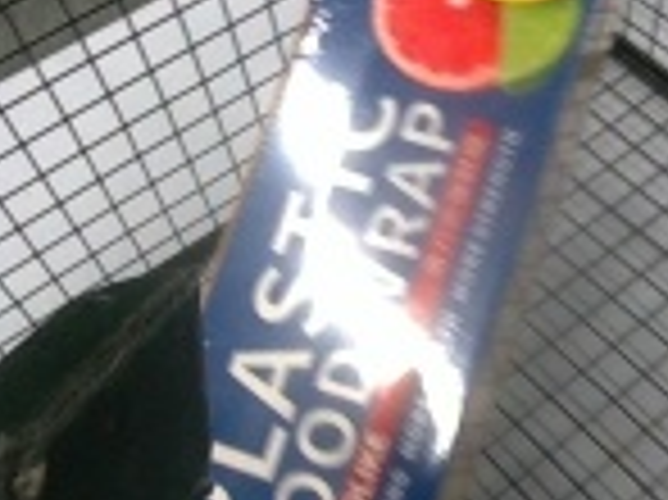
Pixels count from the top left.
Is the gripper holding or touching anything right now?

A dark shape at the lower left, possibly a gripper finger, appears to be up against the blue box, but I can't tell if it's gripping it.

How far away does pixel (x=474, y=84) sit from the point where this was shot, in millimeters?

~169 millimetres

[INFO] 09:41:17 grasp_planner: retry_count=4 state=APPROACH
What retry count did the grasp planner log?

The grasp planner logged a retry count of 4.

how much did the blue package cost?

Can't tell from the photo.

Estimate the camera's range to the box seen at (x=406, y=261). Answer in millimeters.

~167 millimetres

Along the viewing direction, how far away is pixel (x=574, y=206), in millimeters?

~319 millimetres

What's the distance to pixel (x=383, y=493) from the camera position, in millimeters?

~162 millimetres

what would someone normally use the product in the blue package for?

It's normally used to cover or wrap food to keep it fresh.

